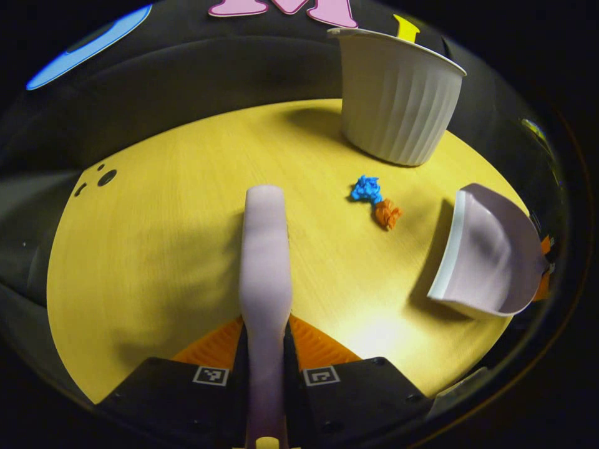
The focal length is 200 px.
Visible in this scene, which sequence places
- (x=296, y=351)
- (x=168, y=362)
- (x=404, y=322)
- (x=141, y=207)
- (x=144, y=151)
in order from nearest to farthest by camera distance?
(x=168, y=362), (x=296, y=351), (x=404, y=322), (x=141, y=207), (x=144, y=151)

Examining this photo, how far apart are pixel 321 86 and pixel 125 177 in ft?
1.722

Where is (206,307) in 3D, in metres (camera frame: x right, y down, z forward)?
(-0.082, 0.087, 0.154)

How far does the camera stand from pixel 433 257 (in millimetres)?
198

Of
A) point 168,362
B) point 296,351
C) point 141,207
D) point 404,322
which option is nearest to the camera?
point 168,362

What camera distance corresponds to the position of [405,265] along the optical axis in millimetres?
192

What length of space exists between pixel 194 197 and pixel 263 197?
0.131 m

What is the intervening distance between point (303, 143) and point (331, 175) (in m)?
0.094

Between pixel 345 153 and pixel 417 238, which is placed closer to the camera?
pixel 417 238

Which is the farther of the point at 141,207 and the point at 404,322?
the point at 141,207

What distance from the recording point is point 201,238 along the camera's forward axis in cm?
19.5

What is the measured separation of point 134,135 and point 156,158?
0.141 meters

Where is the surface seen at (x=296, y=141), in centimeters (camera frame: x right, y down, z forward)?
(0.0, -15.7, 30.9)

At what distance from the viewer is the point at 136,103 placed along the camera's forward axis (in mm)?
220

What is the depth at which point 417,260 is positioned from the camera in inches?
7.70

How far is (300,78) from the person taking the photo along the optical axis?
0.367 metres

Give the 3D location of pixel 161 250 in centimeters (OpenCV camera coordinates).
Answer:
(-15.2, 3.3, 18.1)

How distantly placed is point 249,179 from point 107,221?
236 mm

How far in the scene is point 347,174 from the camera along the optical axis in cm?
26.6

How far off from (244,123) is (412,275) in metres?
0.408

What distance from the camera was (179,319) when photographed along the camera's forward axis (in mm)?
142

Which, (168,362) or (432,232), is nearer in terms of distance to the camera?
(168,362)

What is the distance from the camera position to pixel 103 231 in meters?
0.185
